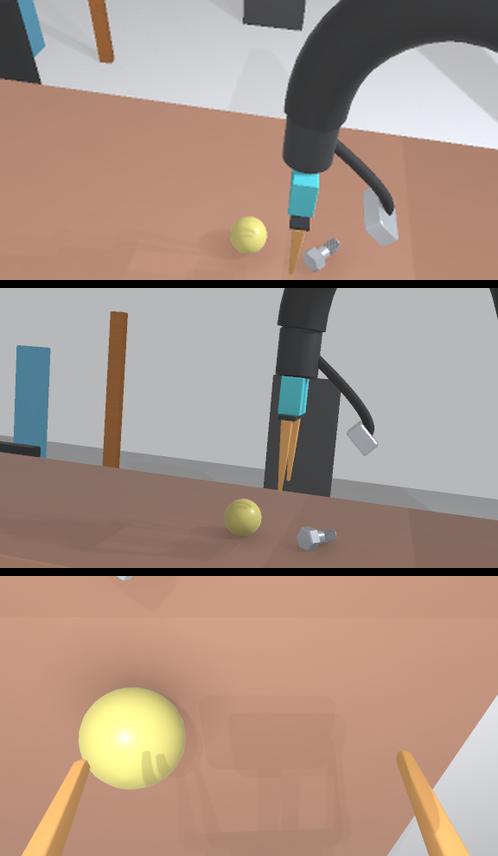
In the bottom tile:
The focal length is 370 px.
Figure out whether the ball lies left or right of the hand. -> Going by the photo, left.
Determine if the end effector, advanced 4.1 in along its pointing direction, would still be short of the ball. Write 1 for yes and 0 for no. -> 0
